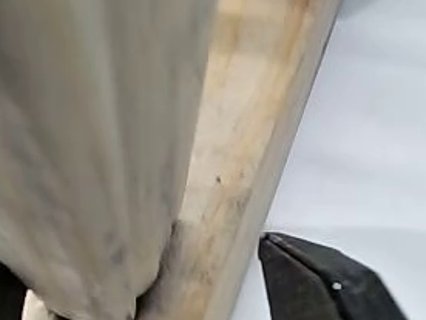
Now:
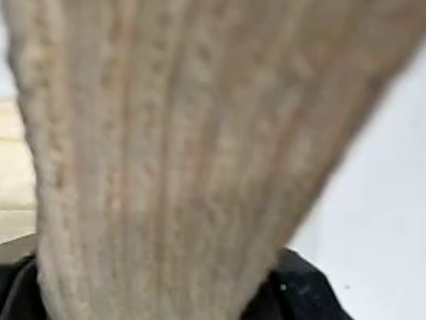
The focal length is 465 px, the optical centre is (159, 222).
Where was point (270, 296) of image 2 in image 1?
on the gripper
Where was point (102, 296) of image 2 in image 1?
moved
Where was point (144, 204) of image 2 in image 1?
moved
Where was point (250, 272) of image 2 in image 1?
moved
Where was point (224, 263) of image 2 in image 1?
moved
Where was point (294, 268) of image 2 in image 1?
on the gripper
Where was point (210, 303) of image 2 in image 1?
moved
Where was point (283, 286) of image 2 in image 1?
on the gripper
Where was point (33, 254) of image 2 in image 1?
on the gripper
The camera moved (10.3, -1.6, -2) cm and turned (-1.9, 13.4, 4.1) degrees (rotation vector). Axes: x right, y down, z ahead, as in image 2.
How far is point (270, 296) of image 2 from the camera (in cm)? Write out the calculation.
Same point in image 1: it moves with the camera, so can't triangulate
Depth: about 6.7 cm
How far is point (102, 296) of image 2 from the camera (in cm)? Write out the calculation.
Same point in image 1: it moved, so can't triangulate
Depth: about 6.7 cm
